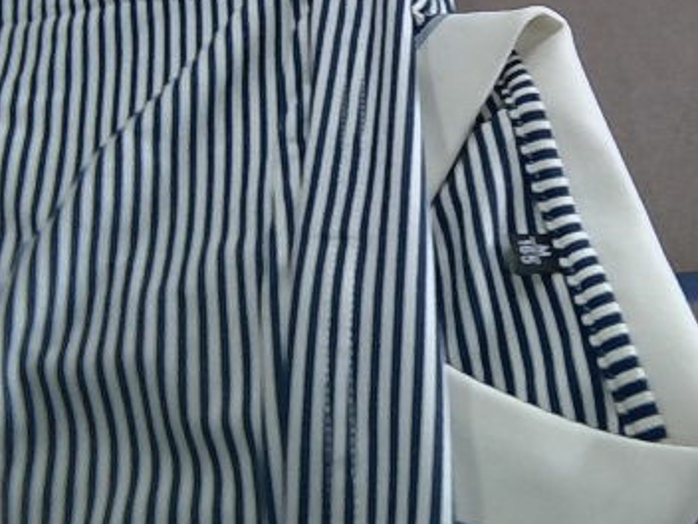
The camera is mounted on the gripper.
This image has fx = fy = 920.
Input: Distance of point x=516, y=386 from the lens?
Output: Depth: 10.0 inches.
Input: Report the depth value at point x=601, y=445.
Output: About 9.4 inches.
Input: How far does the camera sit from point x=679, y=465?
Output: Close to 9.1 inches.
